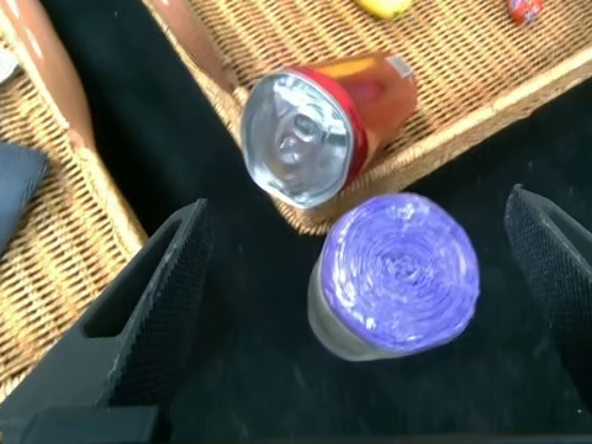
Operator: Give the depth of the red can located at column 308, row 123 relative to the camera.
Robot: 159 millimeters
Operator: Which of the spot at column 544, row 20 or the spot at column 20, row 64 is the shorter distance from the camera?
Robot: The spot at column 20, row 64
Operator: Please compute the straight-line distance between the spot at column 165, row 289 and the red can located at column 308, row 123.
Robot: 94 millimeters
